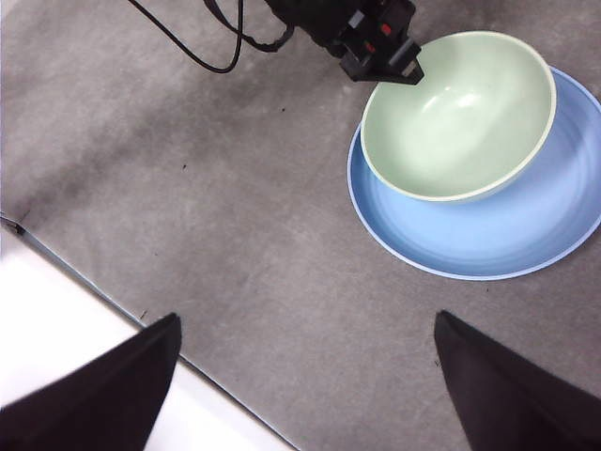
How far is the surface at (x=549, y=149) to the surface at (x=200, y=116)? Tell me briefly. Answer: roughly 13.7 in
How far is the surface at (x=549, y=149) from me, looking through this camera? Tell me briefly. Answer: Approximately 13.5 in.
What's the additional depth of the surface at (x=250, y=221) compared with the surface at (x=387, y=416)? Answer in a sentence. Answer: It's 3.7 in farther away.
